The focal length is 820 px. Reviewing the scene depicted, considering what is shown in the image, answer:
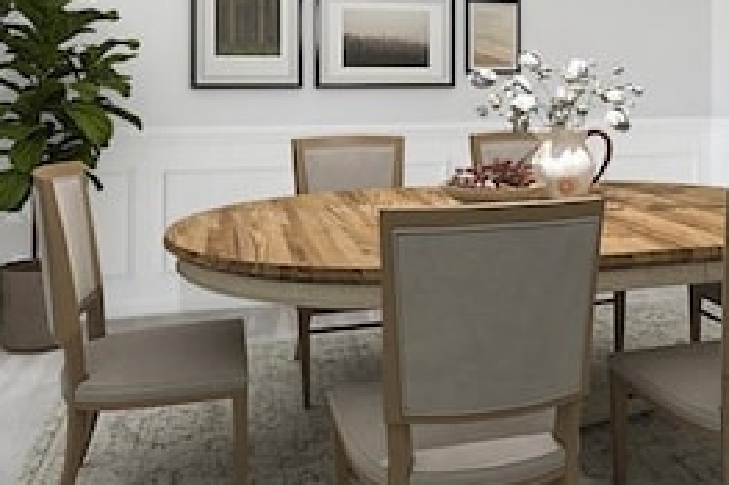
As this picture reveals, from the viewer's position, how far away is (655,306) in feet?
13.3

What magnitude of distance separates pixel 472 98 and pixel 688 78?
1402 mm

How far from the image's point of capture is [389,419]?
162cm

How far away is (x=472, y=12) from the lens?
14.3 ft

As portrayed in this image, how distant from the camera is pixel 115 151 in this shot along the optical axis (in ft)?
13.3

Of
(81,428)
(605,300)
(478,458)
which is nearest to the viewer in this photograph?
(478,458)

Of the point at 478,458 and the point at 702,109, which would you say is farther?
the point at 702,109

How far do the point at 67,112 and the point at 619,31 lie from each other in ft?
9.83

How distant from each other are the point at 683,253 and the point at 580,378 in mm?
456

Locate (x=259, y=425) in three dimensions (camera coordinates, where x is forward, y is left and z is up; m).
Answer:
(2.93, 0.33, -0.59)

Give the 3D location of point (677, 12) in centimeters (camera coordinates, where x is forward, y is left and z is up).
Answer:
(462, -190, 139)

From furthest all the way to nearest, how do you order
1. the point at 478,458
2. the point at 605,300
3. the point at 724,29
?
the point at 724,29 → the point at 605,300 → the point at 478,458

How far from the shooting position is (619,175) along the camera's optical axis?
472 cm

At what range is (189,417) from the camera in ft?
9.91

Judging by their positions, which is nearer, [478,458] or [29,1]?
[478,458]

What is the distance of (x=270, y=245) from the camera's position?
207cm

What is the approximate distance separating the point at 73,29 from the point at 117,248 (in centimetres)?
113

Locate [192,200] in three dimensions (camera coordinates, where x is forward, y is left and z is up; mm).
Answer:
(4202, 834, 233)

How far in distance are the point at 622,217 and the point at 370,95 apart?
223 centimetres

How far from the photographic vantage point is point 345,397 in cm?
203

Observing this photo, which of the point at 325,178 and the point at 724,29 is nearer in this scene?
the point at 325,178

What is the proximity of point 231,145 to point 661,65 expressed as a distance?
100 inches

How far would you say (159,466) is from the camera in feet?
8.73
